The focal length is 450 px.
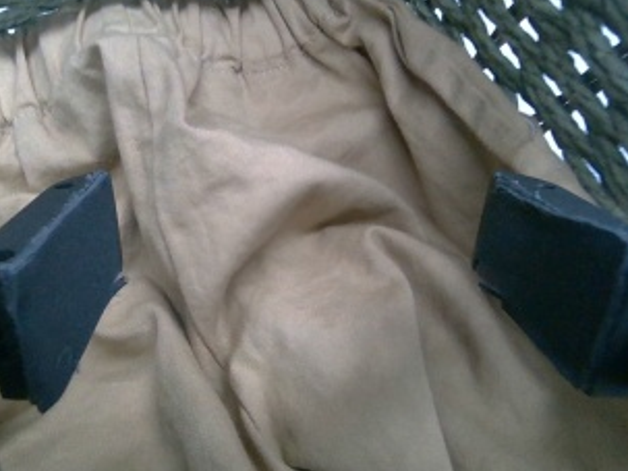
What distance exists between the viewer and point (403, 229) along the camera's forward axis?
0.489 feet

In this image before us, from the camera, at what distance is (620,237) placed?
7.3 centimetres

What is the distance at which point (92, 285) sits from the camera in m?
0.085

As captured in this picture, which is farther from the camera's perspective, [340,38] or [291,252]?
[340,38]

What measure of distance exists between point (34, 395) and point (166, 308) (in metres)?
0.061

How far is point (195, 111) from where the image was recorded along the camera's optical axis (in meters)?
0.141

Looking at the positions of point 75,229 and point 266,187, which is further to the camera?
point 266,187

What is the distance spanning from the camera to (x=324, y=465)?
10.6 cm

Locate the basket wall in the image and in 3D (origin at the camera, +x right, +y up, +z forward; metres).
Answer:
(595, 104), at (0.061, 0.028, 0.104)

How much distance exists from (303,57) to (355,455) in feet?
0.464

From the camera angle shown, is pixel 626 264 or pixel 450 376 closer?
pixel 626 264

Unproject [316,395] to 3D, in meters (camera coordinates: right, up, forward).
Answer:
(0.000, -0.041, 0.115)

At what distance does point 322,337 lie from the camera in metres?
0.123

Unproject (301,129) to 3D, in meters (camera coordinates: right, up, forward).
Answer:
(-0.005, 0.040, 0.170)

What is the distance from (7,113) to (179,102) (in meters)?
0.073

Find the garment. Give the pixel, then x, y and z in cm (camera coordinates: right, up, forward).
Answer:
(297,260), at (-0.6, -0.8, 14.1)

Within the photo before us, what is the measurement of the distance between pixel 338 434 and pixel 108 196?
0.077 metres

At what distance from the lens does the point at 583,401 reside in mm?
115

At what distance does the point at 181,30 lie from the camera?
0.527 ft
